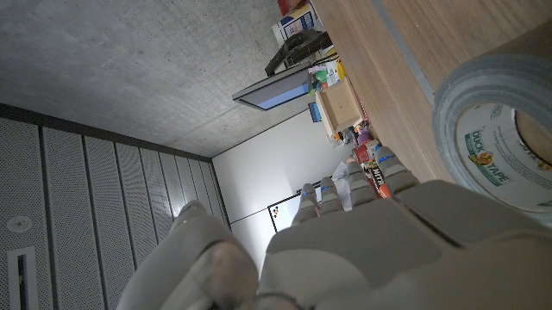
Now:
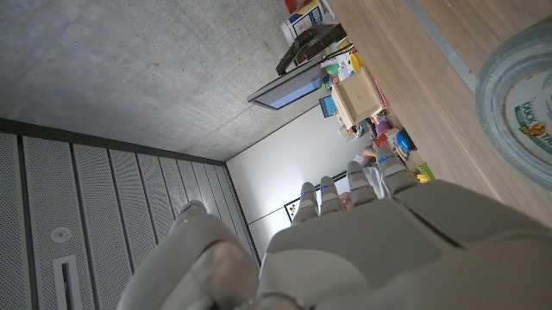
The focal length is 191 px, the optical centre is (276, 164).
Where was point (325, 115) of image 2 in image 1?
[314, 120]
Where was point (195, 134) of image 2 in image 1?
[180, 128]
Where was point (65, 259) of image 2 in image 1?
[22, 251]
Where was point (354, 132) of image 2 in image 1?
[341, 139]
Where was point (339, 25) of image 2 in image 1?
[326, 33]
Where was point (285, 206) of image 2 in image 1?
[269, 207]
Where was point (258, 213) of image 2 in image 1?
[241, 213]
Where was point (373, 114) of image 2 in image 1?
[355, 124]
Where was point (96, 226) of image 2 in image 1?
[62, 217]
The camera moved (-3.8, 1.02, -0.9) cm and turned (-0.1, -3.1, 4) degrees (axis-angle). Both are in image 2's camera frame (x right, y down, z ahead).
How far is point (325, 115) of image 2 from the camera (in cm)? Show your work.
Same point in image 1: (314, 120)
Lens distortion: small
Corrected for the turn = (314, 120) rotated by (0.1, 3.1, -4) degrees = (322, 116)
Shift in x = 322 − 325 = -3 px, too small to triangulate
Depth by eye ≈ 198.4 cm
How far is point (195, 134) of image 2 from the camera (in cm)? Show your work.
Same point in image 1: (180, 128)
Lens distortion: small
Corrected for the turn = (180, 128) rotated by (0.1, 3.1, -4) degrees = (190, 135)
Shift in x = 190 − 195 = -5 px, too small to triangulate
Depth by eye ≈ 184.5 cm
